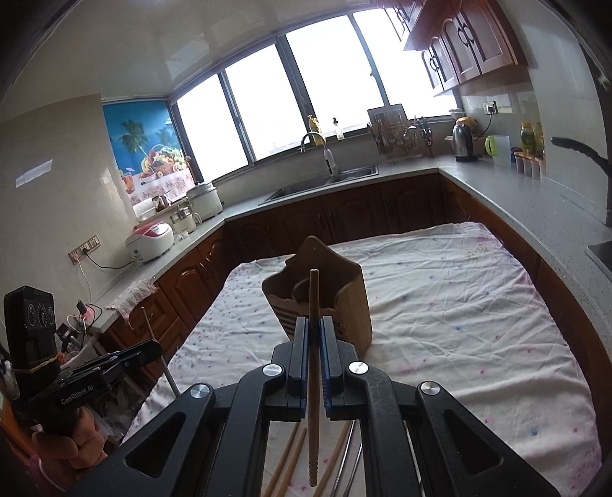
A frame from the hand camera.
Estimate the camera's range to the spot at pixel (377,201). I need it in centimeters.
approx. 129.0 centimeters

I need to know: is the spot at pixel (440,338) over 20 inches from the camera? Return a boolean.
false

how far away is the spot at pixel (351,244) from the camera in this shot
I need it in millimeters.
approx. 659 millimeters

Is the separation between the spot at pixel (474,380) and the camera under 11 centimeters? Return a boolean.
false

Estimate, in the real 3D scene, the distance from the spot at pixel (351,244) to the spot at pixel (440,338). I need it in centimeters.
approx. 39.2 centimeters

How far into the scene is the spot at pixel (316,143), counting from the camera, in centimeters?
approx. 165.9 centimeters

